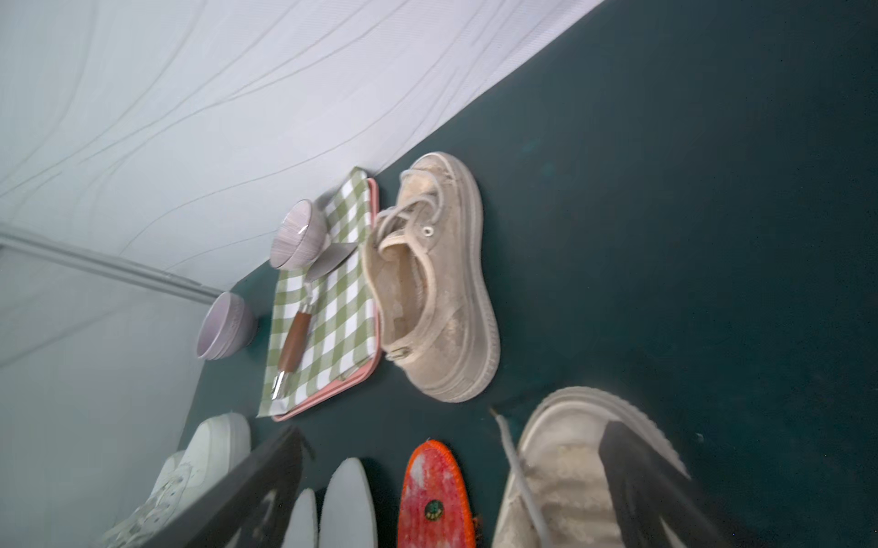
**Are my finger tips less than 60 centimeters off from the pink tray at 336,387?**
Yep

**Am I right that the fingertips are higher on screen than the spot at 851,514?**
Yep

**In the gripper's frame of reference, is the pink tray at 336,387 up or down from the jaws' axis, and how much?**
Down by 17.9 centimeters

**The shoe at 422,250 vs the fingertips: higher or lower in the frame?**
Higher

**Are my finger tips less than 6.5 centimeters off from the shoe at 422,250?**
Nope

